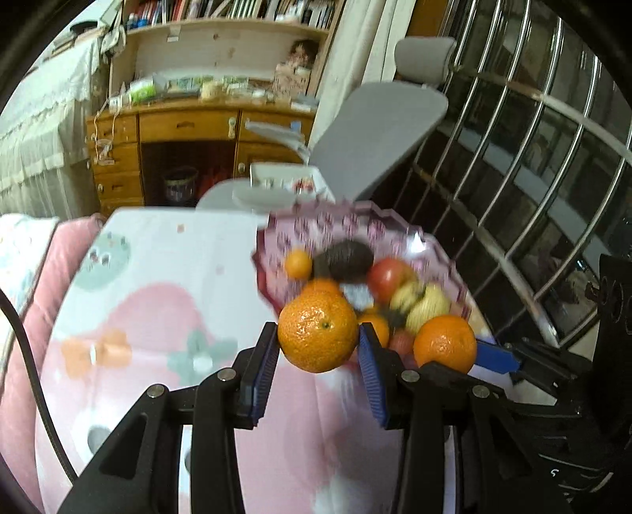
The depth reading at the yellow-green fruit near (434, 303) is 22 cm.
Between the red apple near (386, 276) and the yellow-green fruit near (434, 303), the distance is 8 cm.
